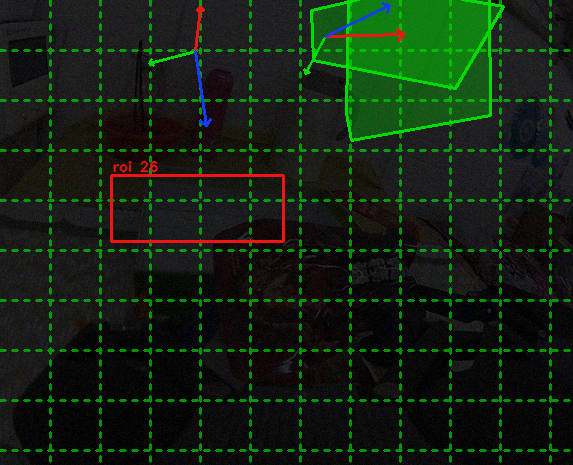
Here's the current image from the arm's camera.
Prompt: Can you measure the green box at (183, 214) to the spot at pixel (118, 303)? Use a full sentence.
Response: Taking depth into account, the green box at (183, 214) and the spot at pixel (118, 303) are 0.189 m apart.

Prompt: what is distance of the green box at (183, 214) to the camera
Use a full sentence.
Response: The camera is separated from the green box at (183, 214) by 0.420 m.

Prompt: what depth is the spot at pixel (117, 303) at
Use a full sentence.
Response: The camera is separated from the spot at pixel (117, 303) by 0.257 m.

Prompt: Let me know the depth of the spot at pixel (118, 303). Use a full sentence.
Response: The camera is separated from the spot at pixel (118, 303) by 0.258 m.

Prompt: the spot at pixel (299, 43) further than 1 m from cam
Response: No.

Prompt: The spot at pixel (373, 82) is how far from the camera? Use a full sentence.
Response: From the viewpoint of this photo, the spot at pixel (373, 82) is 0.715 m away.

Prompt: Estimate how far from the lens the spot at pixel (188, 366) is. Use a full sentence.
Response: Relative to the camera, the spot at pixel (188, 366) sits at a depth of 0.069 m.

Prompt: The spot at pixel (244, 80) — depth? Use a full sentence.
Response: From the viewpoint of this photo, the spot at pixel (244, 80) is 0.639 m away.

